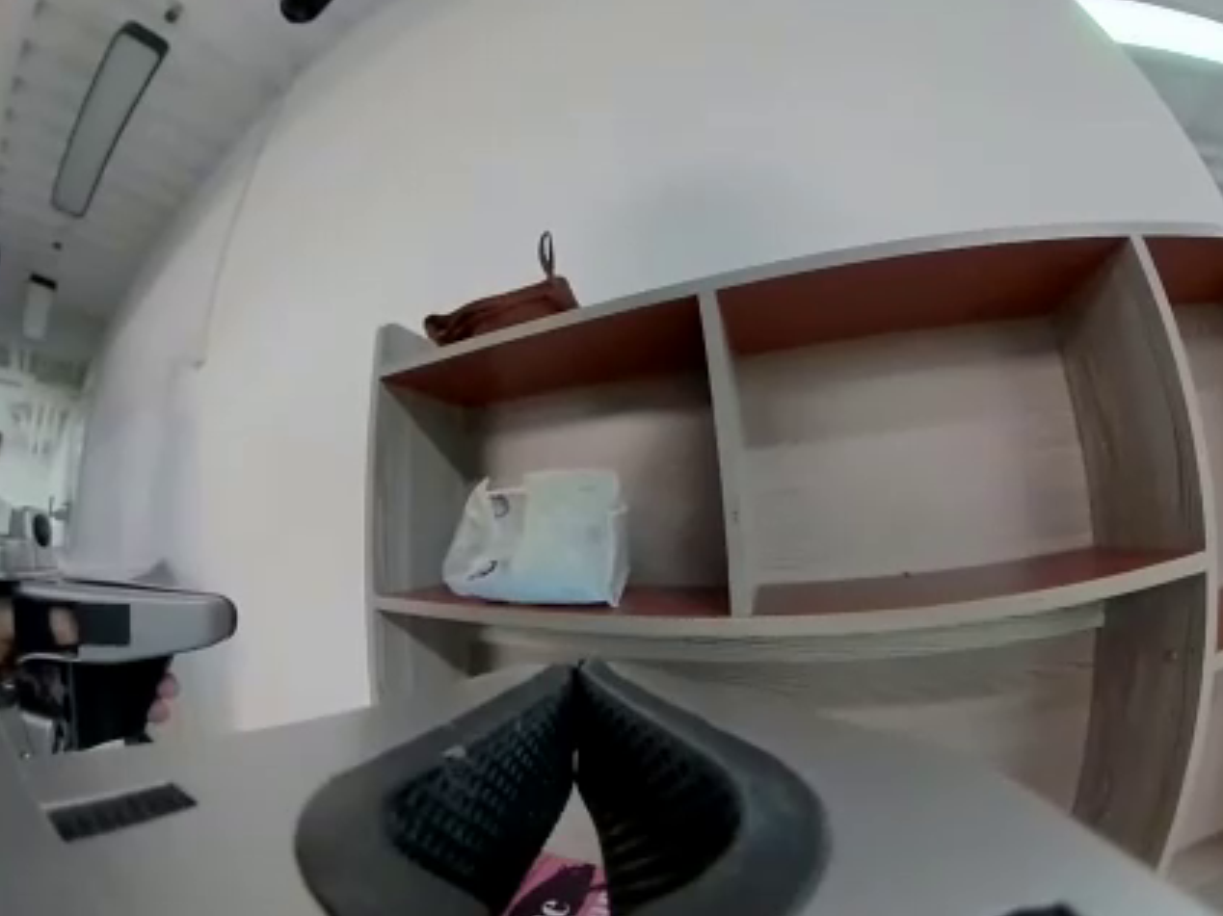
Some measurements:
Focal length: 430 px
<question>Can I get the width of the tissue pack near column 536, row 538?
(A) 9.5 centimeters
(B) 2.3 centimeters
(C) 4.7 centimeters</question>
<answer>(A)</answer>
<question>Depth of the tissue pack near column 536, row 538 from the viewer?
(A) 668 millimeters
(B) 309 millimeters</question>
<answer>(B)</answer>
